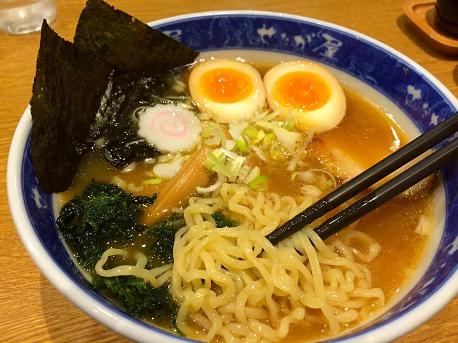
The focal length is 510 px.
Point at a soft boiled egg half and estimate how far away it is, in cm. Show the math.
Position in the image: (306, 94)
Edges: (267, 71), (343, 117)
Apparent size = sqrt((343 - 267)^2 + (117 - 71)^2) = 89 px
Real size: about 5.6 cm
Distance from the camera = focal length * real size / apparent size = 510 * 5.6 / 89 = 32.1 cm
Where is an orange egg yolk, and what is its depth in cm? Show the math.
Position in the image: (301, 91)
Edges: (273, 89), (330, 93)
Apparent size = sqrt((330 - 273)^2 + (93 - 89)^2) = 57 px
Real size: about 3.6 cm
Distance from the camera = focal length * real size / apparent size = 510 * 3.6 / 57 = 32.2 cm
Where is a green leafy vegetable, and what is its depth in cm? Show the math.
Position in the image: (100, 220)
Edges: (67, 243), (154, 194)
Apparent size = sqrt((154 - 67)^2 + (243 - 194)^2) = 100 px
Real size: about 4.9 cm
Distance from the camera = focal length * real size / apparent size = 510 * 4.9 / 100 = 25.0 cm
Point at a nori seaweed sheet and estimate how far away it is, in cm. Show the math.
Position in the image: (64, 107)
Edges: (53, 192), (70, 43)
Apparent size = sqrt((70 - 53)^2 + (192 - 43)^2) = 150 px
Real size: about 7.7 cm
Distance from the camera = focal length * real size / apparent size = 510 * 7.7 / 150 = 26.2 cm
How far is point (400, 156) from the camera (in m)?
0.24
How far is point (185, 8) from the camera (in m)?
0.41
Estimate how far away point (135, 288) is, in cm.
22.1
